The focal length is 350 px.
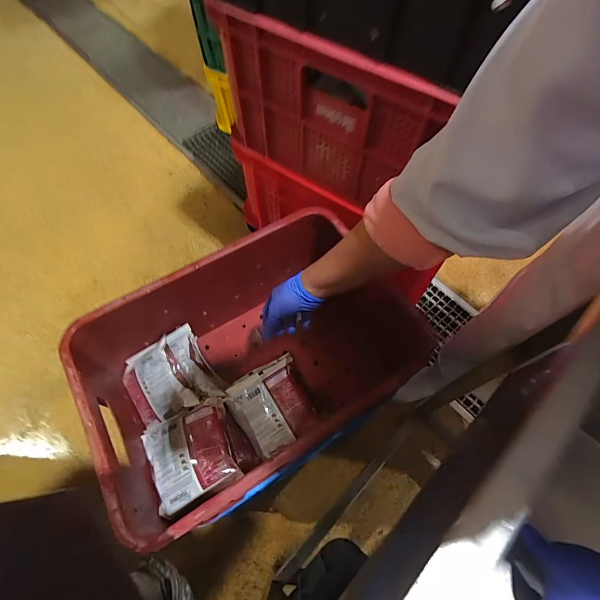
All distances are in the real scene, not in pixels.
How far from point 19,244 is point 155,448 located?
3.521 feet

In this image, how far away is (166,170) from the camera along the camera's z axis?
1.344 metres

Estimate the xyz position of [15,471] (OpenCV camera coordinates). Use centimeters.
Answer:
(-71.5, 43.1, 87.2)

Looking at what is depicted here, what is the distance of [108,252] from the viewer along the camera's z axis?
1178 mm

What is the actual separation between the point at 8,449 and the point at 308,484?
2.544ft

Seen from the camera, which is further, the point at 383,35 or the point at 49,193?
the point at 49,193

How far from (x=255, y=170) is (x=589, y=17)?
65.3 cm

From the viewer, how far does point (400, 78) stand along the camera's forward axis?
0.422 meters

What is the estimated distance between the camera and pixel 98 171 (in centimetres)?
134.1

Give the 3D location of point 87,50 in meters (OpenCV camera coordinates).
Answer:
(-1.155, -1.355, 1.886)

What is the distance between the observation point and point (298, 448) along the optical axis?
1.541 feet

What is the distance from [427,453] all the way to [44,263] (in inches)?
50.73

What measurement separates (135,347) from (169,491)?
28.0 cm

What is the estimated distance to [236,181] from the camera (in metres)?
1.415

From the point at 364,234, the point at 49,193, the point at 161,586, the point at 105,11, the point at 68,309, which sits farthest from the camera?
the point at 105,11

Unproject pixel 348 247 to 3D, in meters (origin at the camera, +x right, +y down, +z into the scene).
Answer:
(0.059, -0.064, 0.428)

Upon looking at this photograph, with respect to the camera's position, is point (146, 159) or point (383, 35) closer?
point (383, 35)

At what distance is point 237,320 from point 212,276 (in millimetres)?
180

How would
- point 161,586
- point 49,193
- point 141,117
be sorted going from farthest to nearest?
point 141,117 → point 49,193 → point 161,586

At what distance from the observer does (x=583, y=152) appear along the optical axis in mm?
209

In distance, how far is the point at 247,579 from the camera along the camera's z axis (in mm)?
781

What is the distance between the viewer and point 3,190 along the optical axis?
1.274 metres

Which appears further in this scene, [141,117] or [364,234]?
[141,117]
